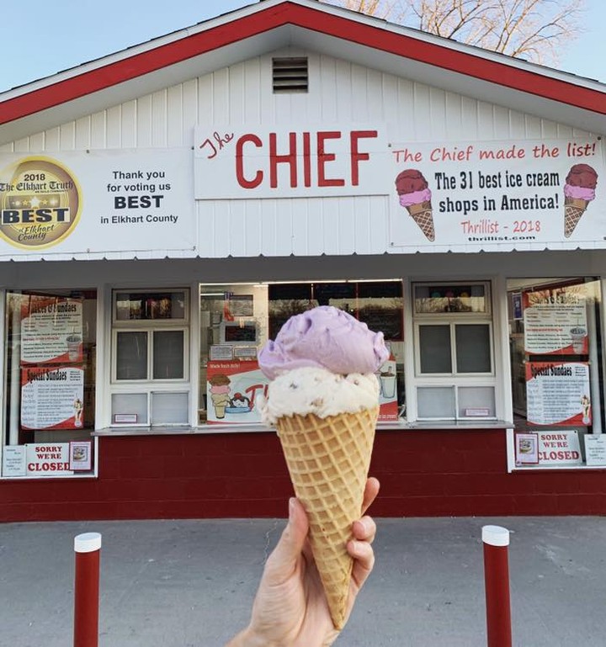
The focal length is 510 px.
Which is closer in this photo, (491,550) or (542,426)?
(491,550)

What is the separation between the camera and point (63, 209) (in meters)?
4.74

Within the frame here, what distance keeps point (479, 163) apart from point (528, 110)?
72 cm

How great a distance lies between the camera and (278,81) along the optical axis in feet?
16.8

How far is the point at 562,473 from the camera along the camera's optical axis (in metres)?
5.73

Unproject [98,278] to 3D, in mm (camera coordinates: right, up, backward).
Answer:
(-2371, 526, -5914)

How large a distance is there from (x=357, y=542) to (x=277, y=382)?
2.04 ft

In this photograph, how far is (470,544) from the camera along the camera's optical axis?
4992 mm

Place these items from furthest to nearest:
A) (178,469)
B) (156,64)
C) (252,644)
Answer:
(178,469) → (156,64) → (252,644)

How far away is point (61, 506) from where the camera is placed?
18.9ft

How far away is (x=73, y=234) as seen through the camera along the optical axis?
4711mm

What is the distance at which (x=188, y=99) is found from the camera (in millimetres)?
5055

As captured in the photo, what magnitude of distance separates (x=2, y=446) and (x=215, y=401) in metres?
2.52

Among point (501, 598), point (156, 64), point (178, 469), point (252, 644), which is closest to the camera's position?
point (252, 644)

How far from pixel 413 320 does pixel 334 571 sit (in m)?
4.51

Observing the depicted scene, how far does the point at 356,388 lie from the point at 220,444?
14.0 ft

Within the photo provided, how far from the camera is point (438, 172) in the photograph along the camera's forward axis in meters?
4.75

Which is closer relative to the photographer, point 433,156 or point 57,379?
point 433,156

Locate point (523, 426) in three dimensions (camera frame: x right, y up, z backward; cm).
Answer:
(259, -121, -600)

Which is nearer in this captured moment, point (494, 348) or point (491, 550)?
point (491, 550)

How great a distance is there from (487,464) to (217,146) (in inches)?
174

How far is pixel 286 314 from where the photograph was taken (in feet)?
19.7

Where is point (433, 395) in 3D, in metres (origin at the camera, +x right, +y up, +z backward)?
(1.52, -0.84, -5.98)
